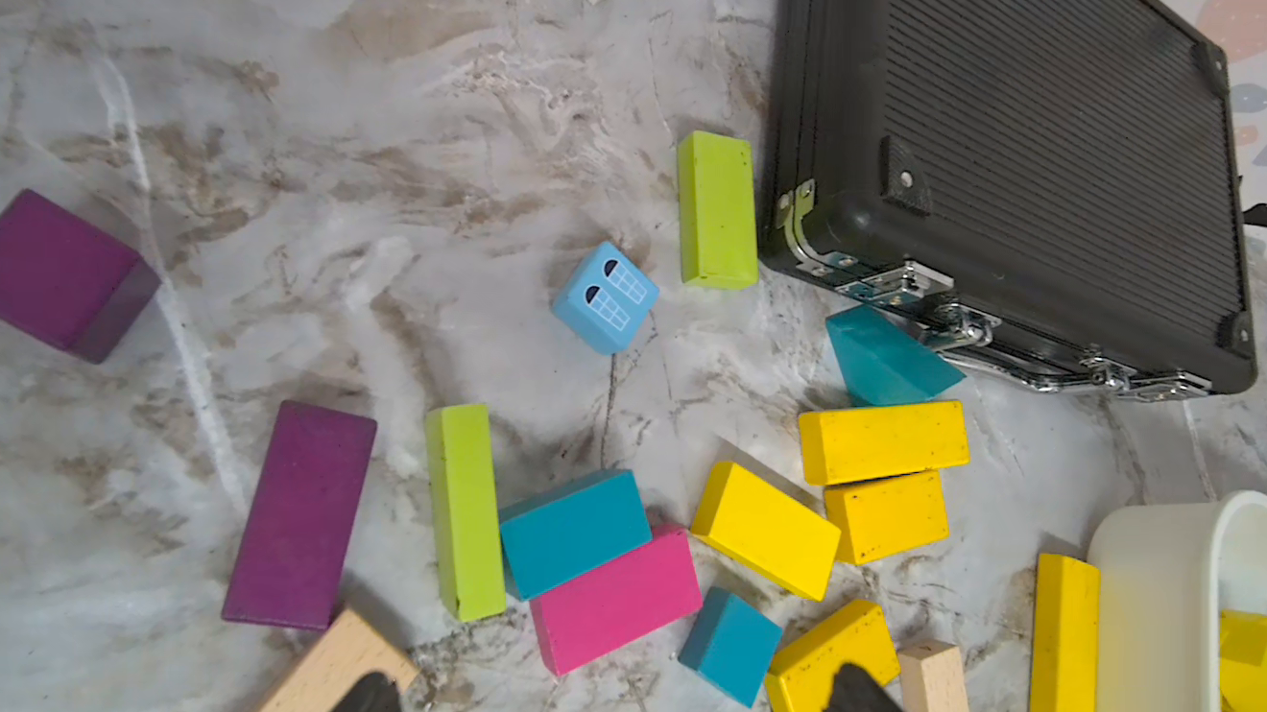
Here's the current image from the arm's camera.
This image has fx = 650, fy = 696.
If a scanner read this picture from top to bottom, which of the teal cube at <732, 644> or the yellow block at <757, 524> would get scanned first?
the yellow block
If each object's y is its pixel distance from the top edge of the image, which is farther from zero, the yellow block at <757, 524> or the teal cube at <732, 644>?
the teal cube
